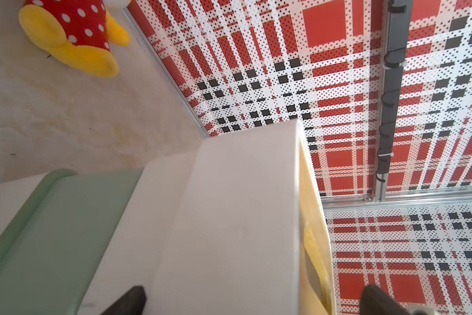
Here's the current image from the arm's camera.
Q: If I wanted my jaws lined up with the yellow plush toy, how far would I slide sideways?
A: Just about 8.6 inches left.
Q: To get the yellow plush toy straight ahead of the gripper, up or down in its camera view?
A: Direction: up.
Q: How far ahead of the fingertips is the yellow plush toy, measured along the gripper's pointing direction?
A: That'd be 9.8 inches.
